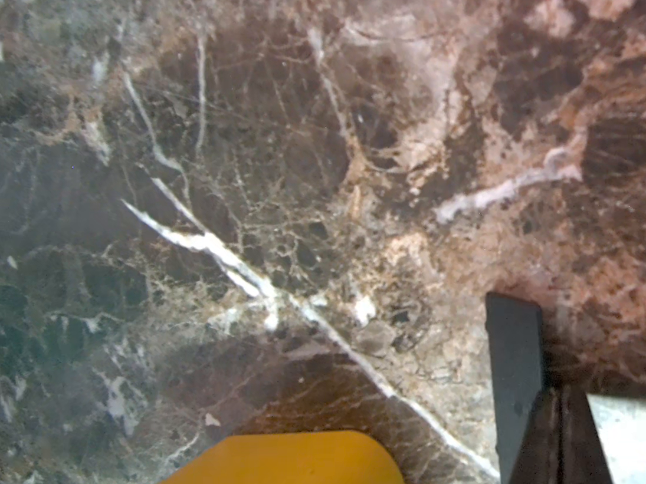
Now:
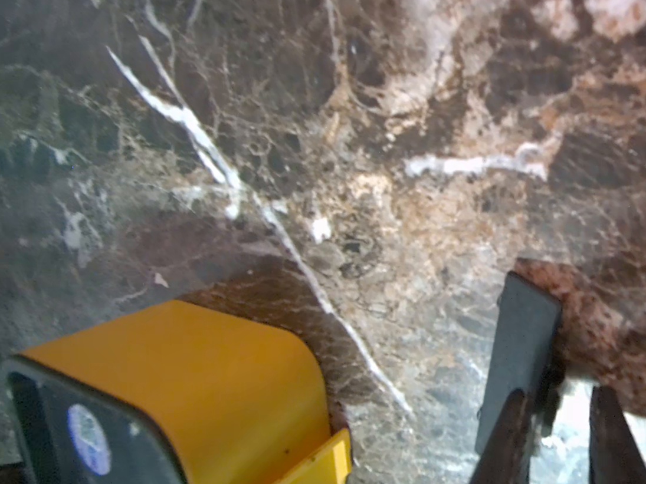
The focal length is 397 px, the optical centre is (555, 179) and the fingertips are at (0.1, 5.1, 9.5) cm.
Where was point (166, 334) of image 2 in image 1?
[222, 477]
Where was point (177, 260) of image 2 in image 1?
[225, 393]
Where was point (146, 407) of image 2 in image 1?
out of view
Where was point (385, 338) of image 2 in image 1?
[455, 403]
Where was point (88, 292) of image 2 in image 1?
[140, 459]
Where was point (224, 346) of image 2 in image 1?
[284, 469]
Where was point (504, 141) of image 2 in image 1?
[530, 155]
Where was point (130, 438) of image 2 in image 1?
out of view
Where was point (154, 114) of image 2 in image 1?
[178, 250]
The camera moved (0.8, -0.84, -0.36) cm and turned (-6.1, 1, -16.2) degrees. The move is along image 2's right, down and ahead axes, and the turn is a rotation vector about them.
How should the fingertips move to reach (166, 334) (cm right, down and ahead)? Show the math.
Match in image 1: (222, 477)
Lens distortion: small, but non-square pixels can throw off triangulation
Depth ~ 13.8 cm
Right of the camera ~ -13.6 cm
Down from the camera ~ 5.0 cm
From the fingertips = (right, down, depth) - fingertips = (-13.6, 5.0, 13.8) - (0.1, 5.1, 9.5) = (-13.7, -0.1, 4.3) cm
Between the fingers? no
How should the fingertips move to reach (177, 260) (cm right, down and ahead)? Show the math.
Match in image 1: (225, 393)
Lens distortion: small, but non-square pixels can throw off triangulation
Depth ~ 15.8 cm
Right of the camera ~ -15.1 cm
Down from the camera ~ 3.0 cm
From the fingertips = (right, down, depth) - fingertips = (-15.1, 3.0, 15.8) - (0.1, 5.1, 9.5) = (-15.2, -2.1, 6.3) cm
Between the fingers? no
